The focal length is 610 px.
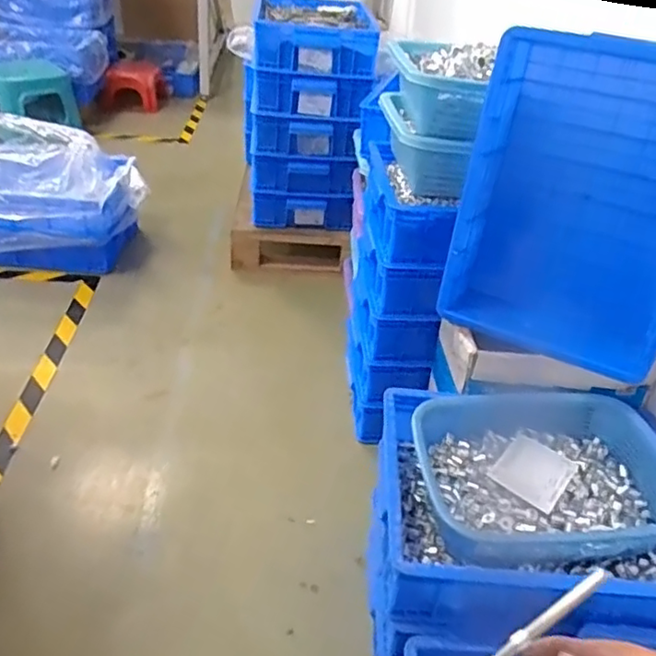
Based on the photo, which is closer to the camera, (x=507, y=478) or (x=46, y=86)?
(x=507, y=478)

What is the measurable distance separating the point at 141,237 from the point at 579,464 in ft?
4.707

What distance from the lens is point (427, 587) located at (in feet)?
2.333

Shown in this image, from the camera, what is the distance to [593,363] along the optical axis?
0.931m

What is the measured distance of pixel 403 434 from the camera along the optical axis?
880 millimetres

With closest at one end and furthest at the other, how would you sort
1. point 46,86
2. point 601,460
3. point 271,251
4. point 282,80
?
1. point 601,460
2. point 282,80
3. point 271,251
4. point 46,86

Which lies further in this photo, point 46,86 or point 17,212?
point 46,86

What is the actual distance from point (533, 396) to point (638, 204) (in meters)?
0.315

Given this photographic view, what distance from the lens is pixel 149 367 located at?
4.495 feet

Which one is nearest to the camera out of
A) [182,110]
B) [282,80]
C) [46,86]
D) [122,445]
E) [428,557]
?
[428,557]

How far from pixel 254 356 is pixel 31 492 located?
55.1cm

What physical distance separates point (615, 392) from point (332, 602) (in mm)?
551

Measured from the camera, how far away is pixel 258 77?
1483 mm

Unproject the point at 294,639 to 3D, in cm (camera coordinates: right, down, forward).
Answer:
(-5.0, 46.8, 92.1)

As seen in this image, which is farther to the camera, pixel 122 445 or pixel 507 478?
pixel 122 445

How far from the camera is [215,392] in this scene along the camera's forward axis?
1.390 metres

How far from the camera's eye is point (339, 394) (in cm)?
144.0

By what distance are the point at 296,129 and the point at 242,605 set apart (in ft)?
3.709

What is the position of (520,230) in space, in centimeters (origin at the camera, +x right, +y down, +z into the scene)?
(29.0, -14.7, 91.9)

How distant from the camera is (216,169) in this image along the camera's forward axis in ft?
7.513

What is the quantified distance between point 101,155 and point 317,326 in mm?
771

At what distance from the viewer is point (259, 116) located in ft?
5.135

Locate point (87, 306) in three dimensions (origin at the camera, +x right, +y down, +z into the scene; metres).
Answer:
(-0.599, -0.054, 1.544)
